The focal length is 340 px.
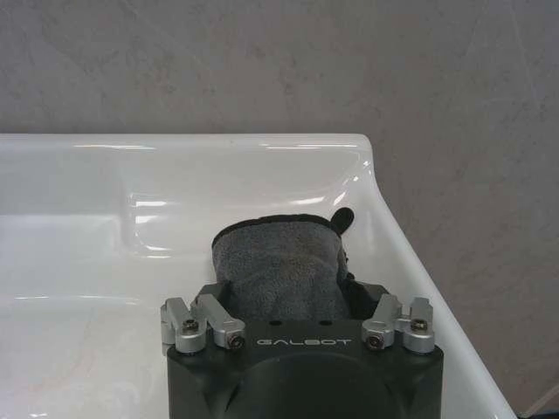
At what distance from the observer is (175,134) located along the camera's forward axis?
297mm

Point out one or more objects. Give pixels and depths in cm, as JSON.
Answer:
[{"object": "dark grey towel", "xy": [278, 266], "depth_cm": 19.5}]

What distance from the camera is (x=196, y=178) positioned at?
0.295 m

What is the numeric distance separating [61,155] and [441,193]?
1.287 ft

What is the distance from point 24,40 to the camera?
0.829ft

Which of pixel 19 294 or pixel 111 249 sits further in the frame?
pixel 111 249

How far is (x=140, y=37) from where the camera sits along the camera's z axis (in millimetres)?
261

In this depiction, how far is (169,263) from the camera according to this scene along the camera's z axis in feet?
0.903

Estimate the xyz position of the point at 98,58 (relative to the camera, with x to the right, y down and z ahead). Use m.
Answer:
(-0.139, -0.123, 0.266)

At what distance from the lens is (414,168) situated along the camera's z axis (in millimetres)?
371

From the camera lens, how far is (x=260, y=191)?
30.0cm

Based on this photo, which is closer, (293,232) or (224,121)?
(293,232)

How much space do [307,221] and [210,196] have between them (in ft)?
0.340

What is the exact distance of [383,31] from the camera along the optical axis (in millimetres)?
282

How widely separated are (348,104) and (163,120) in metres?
0.170

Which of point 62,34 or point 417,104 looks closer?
point 62,34

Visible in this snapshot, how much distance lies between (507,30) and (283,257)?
28.7 cm

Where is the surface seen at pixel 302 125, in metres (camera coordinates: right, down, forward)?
(0.027, -0.083, 0.324)
